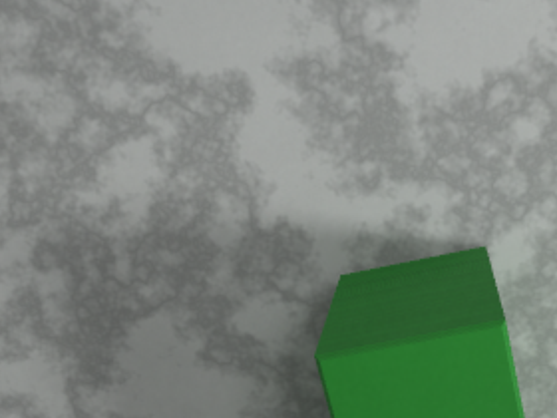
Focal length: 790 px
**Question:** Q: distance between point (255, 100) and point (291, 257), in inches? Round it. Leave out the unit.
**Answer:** 2

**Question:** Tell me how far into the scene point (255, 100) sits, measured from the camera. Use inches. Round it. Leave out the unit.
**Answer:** 10

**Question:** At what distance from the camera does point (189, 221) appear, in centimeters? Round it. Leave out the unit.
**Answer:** 27

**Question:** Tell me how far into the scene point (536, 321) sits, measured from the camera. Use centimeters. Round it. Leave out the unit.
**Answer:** 26

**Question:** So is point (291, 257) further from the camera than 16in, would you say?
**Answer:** no

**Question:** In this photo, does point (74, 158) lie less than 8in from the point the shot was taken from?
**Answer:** no

